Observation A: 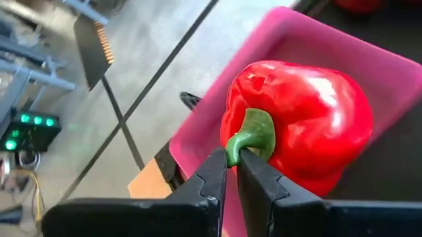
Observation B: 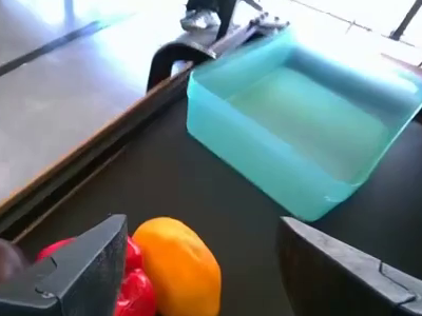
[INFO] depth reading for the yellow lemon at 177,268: 0.21 m
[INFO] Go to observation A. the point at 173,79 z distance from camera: 1.70 m
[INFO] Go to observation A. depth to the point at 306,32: 0.26 m
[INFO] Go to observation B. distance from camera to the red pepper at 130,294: 0.18 m
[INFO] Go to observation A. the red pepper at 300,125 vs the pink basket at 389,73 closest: The red pepper
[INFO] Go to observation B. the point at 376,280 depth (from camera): 0.07 m
